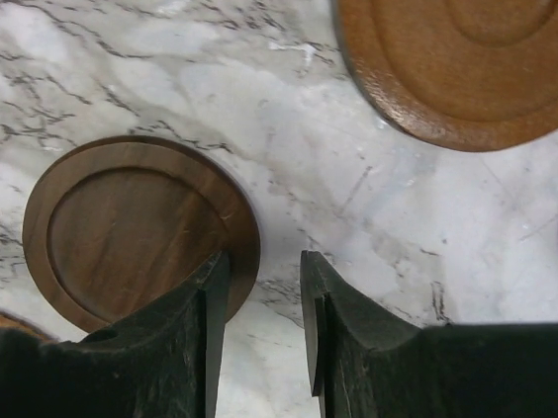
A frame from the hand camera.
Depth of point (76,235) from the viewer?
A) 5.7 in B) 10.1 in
A) 5.7 in
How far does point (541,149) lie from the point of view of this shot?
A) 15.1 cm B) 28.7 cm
A) 15.1 cm
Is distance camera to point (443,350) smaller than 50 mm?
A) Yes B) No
A) Yes
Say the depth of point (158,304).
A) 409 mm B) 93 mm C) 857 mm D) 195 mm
B) 93 mm
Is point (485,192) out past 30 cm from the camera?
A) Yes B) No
B) No
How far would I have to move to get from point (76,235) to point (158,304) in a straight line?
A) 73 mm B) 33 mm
A) 73 mm
